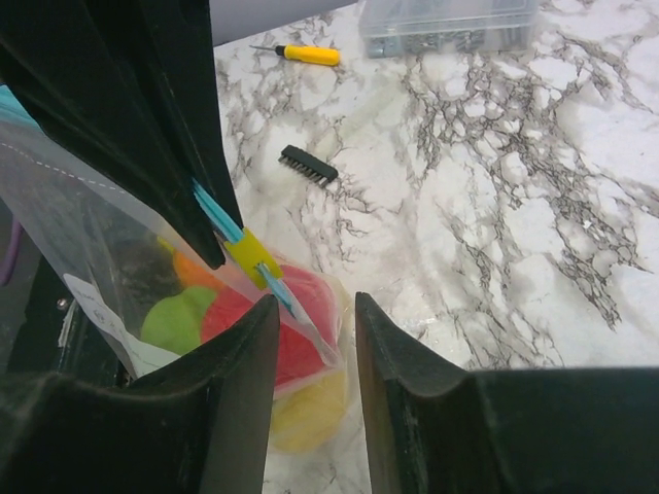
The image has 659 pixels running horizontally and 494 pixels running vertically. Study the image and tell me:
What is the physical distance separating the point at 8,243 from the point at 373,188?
44.7cm

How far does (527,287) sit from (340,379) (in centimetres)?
16.4

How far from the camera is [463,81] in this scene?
1.505 ft

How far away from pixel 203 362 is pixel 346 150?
0.384 meters

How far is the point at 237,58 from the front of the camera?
1.963 feet

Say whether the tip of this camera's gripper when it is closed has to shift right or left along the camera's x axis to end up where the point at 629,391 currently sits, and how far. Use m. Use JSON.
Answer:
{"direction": "right", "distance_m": 0.030}

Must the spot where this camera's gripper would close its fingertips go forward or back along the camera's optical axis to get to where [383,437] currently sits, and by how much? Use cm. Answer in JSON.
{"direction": "back", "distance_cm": 7.9}

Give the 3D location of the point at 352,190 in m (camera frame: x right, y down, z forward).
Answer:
(0.021, -0.059, 0.412)

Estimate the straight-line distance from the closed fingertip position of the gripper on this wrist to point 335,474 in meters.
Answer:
0.190

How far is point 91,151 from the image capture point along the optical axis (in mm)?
130

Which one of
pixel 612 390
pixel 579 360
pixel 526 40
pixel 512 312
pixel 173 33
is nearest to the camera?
pixel 612 390

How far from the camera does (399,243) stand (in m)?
0.366

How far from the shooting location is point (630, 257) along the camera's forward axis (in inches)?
12.25

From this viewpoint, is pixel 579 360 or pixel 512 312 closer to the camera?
pixel 579 360

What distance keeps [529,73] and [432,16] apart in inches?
5.33

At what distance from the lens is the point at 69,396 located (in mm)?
35

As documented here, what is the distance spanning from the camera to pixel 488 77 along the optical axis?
453 mm

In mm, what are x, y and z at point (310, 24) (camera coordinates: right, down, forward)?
(-33, -337, 601)

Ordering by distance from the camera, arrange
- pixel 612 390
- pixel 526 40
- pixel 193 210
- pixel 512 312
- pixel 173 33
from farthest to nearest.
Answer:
pixel 526 40
pixel 512 312
pixel 193 210
pixel 173 33
pixel 612 390

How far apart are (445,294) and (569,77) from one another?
0.945 feet

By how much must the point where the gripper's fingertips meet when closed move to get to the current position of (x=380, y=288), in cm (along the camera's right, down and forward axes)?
(4.7, 1.4, 19.8)

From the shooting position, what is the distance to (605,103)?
397 mm

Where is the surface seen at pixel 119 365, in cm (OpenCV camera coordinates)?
(-19.7, 10.8, 37.2)

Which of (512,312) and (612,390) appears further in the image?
(512,312)

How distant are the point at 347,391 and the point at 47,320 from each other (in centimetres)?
32.3

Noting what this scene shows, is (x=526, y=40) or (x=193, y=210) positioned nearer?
(x=193, y=210)

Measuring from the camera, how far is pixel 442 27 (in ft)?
1.544
